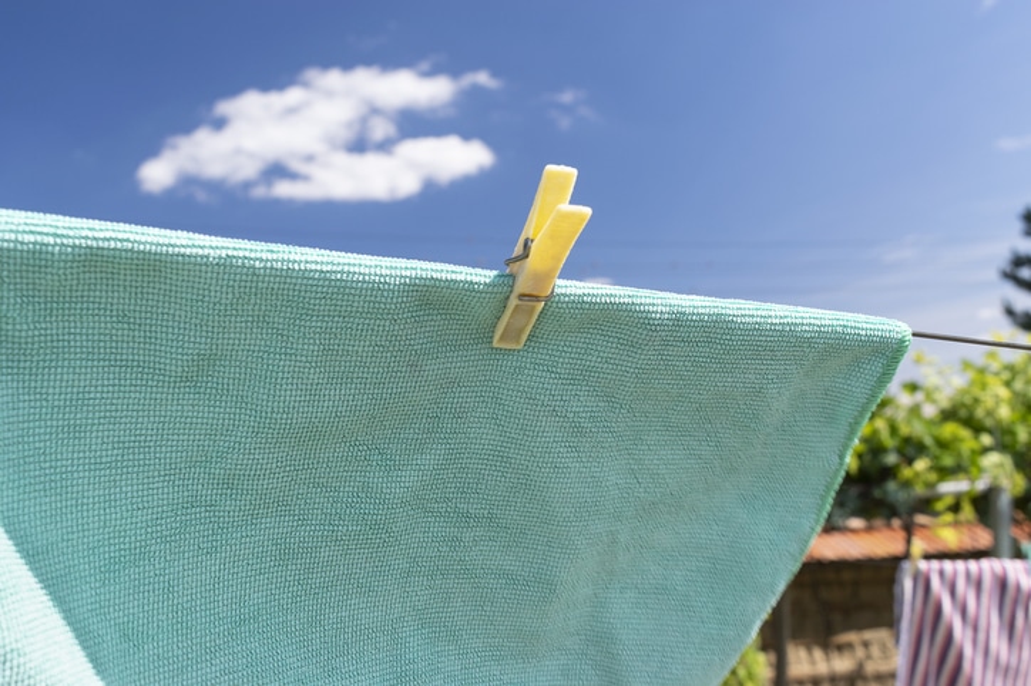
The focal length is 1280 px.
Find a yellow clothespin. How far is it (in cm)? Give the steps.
Position in the image: (540, 254)
Edges: (509, 347), (570, 167)
Size in pixels = √((570 − 509)² + (347 − 167)²) = 190 px
Actual size ≈ 7.2 cm
Distance = focal length × actual size / size in pixels = 1280 × 7.2 / 190 = 48.5 cm
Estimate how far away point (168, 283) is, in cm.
46.4
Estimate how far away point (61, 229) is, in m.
0.456
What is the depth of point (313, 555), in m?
0.486
